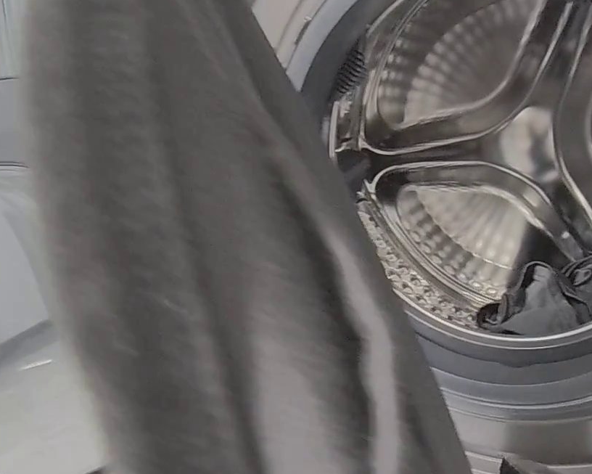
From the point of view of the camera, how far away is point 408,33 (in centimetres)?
50.0

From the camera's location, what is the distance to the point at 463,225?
0.523 meters

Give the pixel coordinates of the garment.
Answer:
(244, 369)

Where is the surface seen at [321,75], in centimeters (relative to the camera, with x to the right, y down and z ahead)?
(1.9, -12.5, 28.2)

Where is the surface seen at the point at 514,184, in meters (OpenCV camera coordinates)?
(0.282, -0.073, 0.445)

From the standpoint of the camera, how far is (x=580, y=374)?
0.649 ft

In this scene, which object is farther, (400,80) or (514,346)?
(400,80)

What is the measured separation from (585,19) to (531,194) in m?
0.224

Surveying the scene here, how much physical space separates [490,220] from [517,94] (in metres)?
0.175

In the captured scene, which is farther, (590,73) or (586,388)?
(590,73)

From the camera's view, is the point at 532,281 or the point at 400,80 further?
the point at 400,80

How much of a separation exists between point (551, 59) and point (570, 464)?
42.4 cm

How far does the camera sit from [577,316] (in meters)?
0.285

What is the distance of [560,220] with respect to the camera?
416 millimetres

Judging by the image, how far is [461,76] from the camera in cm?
46.0

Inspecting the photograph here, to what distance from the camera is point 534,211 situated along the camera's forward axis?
17.21 inches

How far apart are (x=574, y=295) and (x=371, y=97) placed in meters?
0.400

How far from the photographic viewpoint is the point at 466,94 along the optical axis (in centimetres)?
46.0
